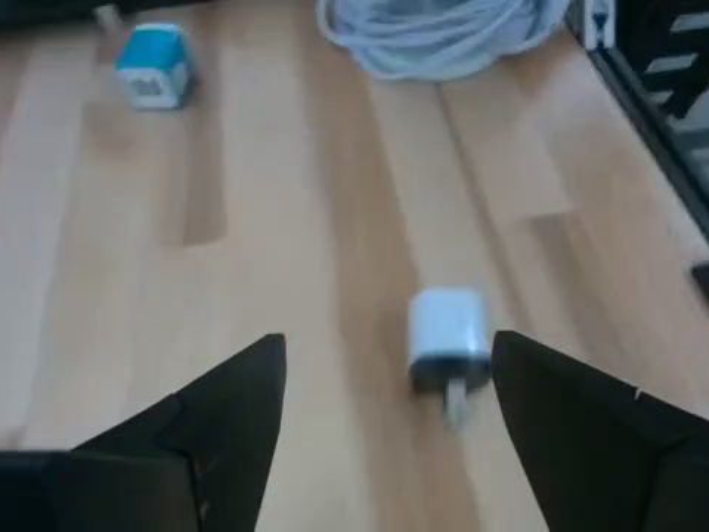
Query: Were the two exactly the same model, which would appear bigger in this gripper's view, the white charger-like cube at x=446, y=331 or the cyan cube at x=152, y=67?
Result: The white charger-like cube
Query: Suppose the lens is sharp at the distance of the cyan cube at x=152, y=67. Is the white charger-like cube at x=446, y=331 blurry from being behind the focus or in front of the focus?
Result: In front of the focus
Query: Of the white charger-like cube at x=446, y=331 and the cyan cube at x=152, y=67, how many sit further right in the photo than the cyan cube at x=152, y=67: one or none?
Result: One
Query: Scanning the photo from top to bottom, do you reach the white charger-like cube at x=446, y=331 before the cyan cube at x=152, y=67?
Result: No
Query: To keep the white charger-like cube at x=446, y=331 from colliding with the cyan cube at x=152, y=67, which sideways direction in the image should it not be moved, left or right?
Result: Left
